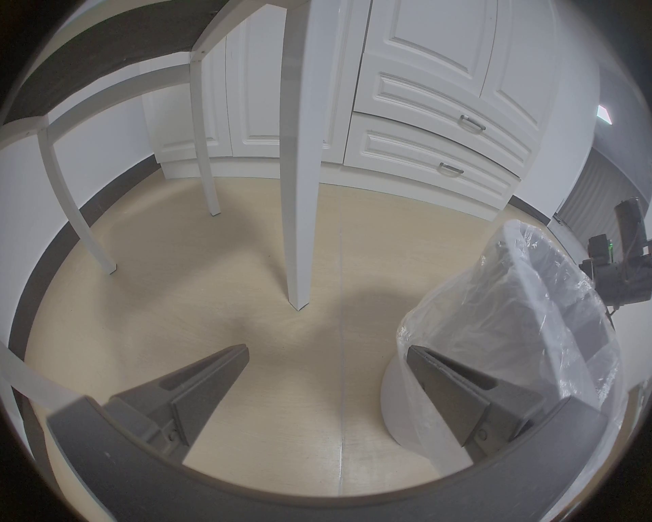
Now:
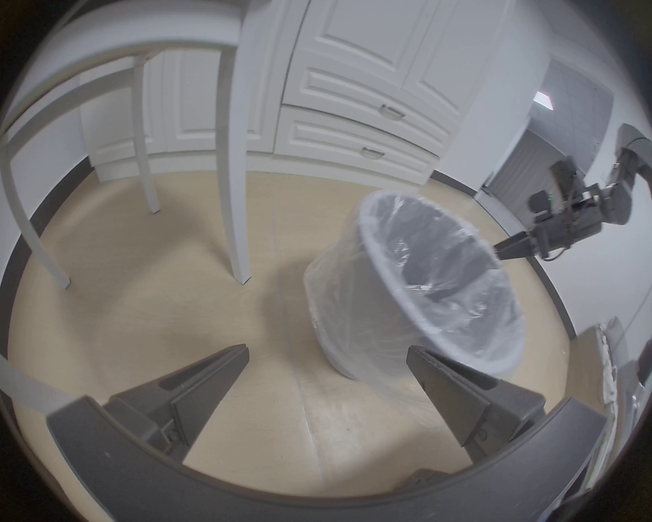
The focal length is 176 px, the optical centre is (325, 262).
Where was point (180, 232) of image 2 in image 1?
[236, 239]
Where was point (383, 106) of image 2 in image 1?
[462, 117]
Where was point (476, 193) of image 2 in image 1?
[549, 220]
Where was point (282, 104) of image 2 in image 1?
[354, 112]
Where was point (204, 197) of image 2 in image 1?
[267, 205]
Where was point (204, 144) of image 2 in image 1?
[271, 151]
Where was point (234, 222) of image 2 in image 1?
[298, 240]
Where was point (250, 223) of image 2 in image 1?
[314, 238]
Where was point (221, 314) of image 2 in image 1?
[267, 342]
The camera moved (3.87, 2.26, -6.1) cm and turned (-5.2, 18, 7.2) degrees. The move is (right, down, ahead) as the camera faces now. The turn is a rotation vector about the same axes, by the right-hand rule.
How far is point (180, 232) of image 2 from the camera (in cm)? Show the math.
In image 1: (236, 239)
Lens distortion: too large to triangulate
Estimated depth ≈ 35.8 cm
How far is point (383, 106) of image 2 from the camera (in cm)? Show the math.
In image 1: (462, 117)
Lens distortion: too large to triangulate
Estimated depth ≈ 49.5 cm
